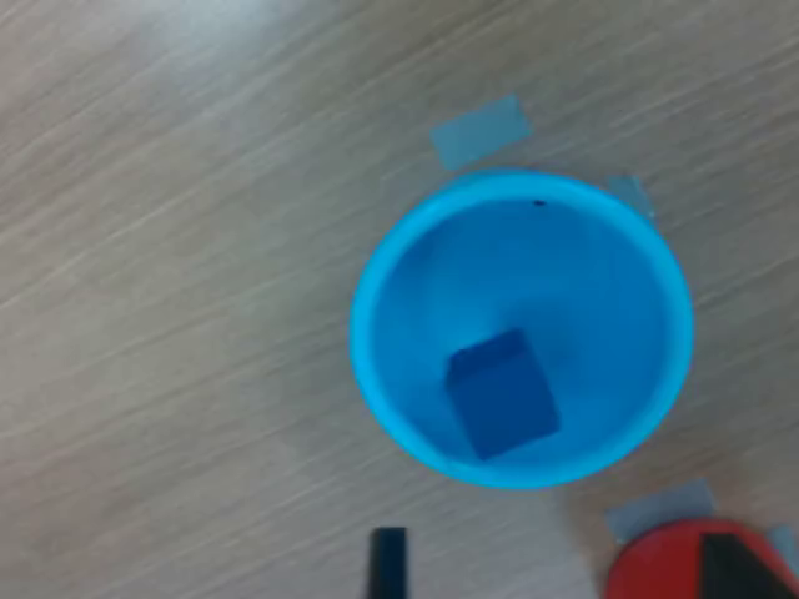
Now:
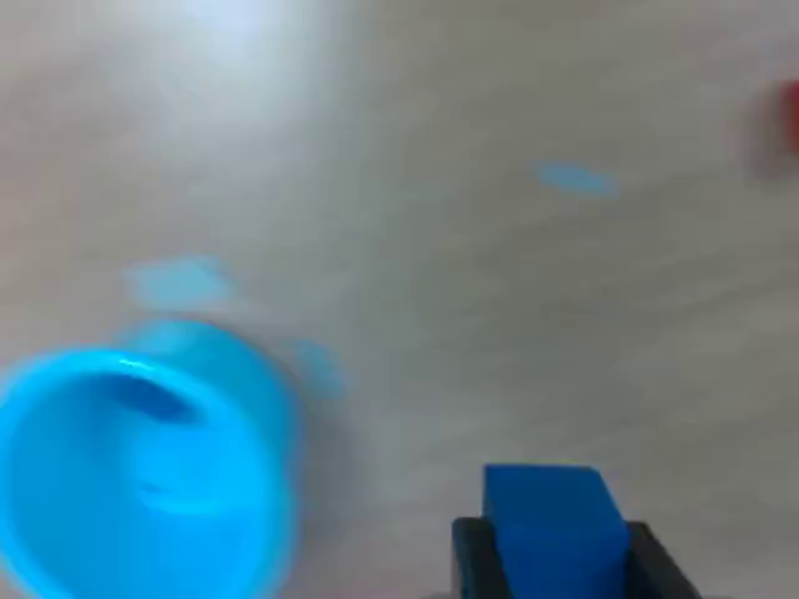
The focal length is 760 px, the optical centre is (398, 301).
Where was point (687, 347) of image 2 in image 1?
out of view
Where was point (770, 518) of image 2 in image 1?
out of view
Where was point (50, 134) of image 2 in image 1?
out of view
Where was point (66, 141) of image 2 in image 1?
out of view
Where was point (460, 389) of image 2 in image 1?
[791, 205]
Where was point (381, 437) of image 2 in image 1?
[701, 271]
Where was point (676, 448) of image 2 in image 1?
out of view
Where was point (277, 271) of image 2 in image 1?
[581, 101]
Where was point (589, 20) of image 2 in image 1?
out of view
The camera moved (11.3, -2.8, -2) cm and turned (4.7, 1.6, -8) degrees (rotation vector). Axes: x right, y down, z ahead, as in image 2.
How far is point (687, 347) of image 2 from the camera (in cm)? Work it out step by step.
Match in image 1: out of view, so can't triangulate
Estimated depth: about 29.6 cm
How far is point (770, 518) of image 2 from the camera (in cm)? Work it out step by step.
Match in image 1: out of view, so can't triangulate
Estimated depth: about 31.0 cm
